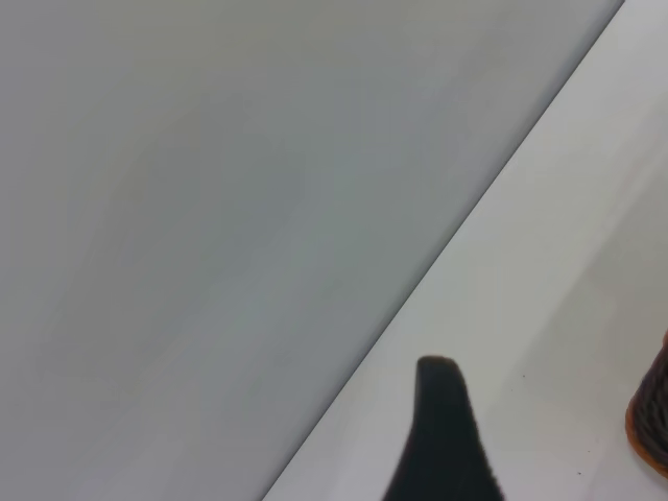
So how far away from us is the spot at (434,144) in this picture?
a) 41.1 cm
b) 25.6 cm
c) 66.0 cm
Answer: c
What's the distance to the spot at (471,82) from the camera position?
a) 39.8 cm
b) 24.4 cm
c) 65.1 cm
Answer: c
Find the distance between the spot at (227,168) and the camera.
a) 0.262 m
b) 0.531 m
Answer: b
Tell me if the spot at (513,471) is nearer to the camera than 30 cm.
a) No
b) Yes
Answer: a
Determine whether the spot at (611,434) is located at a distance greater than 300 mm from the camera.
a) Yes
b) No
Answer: a
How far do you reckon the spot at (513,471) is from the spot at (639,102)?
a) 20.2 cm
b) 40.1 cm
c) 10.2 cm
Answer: b
